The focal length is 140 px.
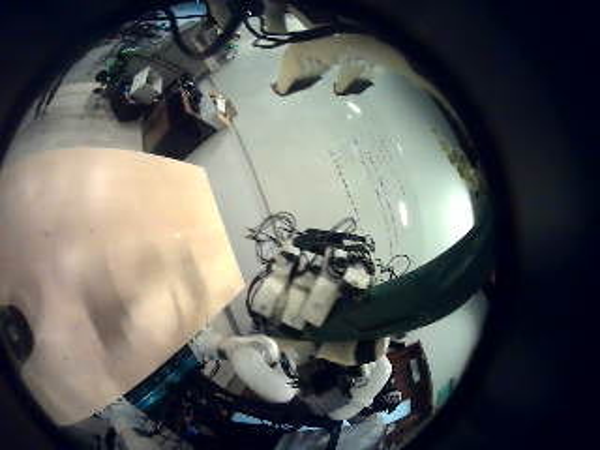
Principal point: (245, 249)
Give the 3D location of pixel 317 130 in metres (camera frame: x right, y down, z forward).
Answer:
(0.562, -0.911, 0.776)

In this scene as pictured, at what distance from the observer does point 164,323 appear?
37.9 centimetres

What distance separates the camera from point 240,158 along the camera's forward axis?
110.7 centimetres

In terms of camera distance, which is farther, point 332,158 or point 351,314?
point 332,158

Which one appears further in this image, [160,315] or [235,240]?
[235,240]

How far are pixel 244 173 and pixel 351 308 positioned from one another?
1262 mm

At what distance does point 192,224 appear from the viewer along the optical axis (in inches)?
23.58

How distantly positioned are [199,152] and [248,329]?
2.029 metres

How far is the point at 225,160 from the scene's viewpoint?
1.171 meters

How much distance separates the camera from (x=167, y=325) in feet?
1.271

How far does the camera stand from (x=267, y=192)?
3.533 ft

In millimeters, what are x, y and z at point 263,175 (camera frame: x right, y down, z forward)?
(158, -607, 1058)

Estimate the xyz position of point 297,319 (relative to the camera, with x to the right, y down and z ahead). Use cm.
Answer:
(4.1, 5.4, 9.7)

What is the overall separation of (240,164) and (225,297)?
1.091 metres

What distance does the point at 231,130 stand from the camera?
3.533ft

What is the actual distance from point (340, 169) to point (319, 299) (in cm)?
112.0

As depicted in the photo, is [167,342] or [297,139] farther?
[297,139]

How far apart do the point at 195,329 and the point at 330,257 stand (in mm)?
536

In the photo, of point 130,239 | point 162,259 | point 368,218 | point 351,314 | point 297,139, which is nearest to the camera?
point 351,314

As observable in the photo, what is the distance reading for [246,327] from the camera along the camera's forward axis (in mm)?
1477

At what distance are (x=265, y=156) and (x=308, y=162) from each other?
13.80 inches

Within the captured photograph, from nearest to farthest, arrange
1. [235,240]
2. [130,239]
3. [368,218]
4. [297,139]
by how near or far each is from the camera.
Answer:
[130,239]
[368,218]
[297,139]
[235,240]

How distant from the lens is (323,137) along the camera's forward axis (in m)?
0.777
